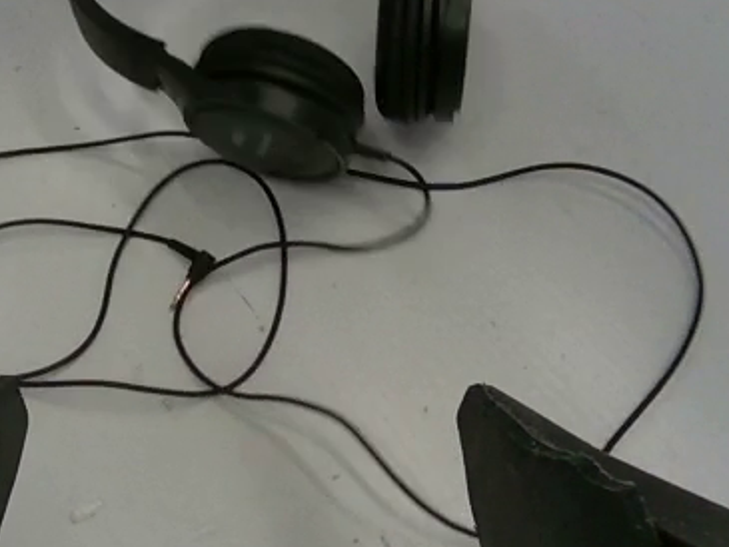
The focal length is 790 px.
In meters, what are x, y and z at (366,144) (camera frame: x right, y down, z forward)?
(0.000, -0.057, 0.355)

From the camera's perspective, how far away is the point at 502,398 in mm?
137

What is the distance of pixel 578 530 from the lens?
0.097m

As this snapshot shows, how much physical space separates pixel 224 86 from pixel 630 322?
0.601 ft

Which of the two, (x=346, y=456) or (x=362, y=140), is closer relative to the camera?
(x=346, y=456)

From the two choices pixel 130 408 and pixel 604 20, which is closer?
pixel 130 408

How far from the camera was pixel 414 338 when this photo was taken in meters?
0.318

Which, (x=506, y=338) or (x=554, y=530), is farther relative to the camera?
(x=506, y=338)

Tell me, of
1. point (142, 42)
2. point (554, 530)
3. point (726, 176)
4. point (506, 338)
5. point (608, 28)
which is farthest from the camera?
point (608, 28)

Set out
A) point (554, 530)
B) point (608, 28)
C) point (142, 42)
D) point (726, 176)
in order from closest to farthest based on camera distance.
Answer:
point (554, 530), point (142, 42), point (726, 176), point (608, 28)

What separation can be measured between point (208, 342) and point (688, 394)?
7.40 inches

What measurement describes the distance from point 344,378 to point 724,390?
14.5 cm

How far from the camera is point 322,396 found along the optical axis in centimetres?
30.7

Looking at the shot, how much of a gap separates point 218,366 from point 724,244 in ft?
0.700

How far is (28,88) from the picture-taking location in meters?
0.366

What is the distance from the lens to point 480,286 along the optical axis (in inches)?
12.95

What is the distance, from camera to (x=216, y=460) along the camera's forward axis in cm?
29.5

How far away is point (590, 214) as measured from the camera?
34.4 centimetres

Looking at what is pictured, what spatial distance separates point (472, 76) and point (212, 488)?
8.61 inches

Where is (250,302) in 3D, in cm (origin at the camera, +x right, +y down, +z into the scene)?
(-4.8, 1.2, 32.3)

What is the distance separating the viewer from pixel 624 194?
34.9cm

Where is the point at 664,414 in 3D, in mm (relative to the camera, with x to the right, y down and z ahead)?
(113, 54, 309)
